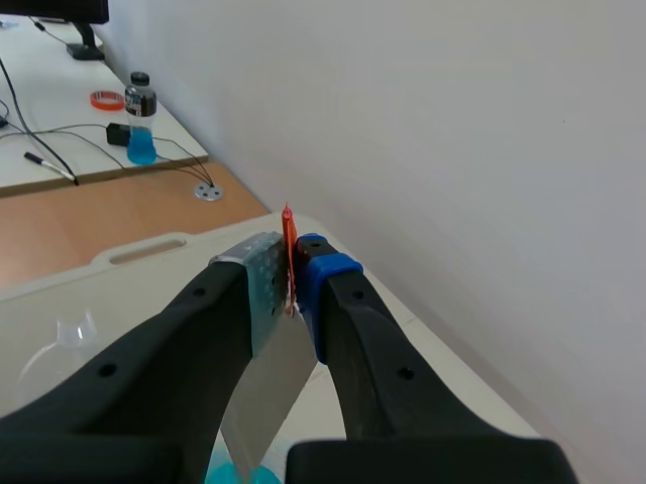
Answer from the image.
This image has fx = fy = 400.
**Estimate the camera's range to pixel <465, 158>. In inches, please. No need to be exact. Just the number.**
23

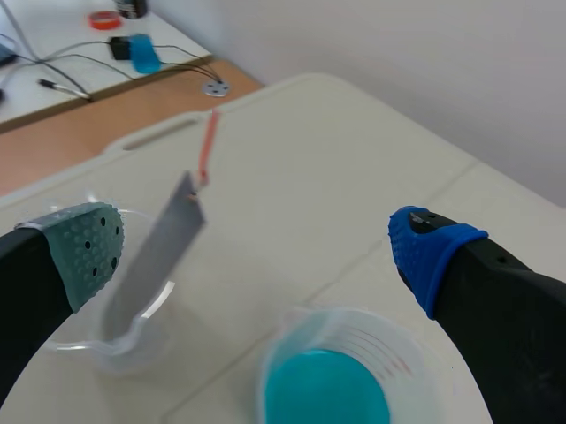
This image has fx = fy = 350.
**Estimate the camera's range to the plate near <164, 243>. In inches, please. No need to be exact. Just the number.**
8

